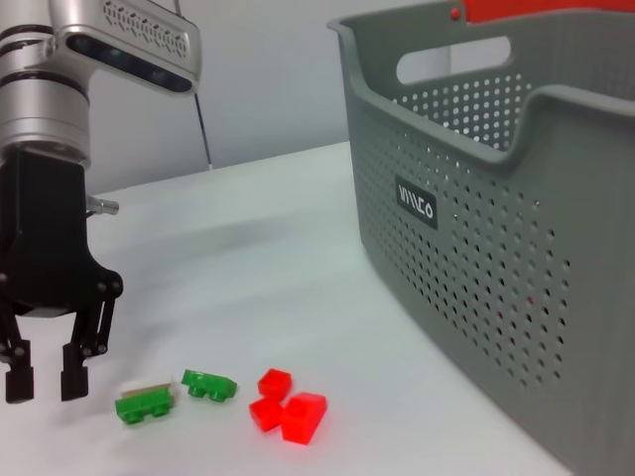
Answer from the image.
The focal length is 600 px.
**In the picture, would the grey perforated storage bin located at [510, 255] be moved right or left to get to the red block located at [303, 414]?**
left

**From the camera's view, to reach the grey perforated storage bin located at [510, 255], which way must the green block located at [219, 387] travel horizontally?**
right

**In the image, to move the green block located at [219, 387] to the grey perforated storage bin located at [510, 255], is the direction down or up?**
up

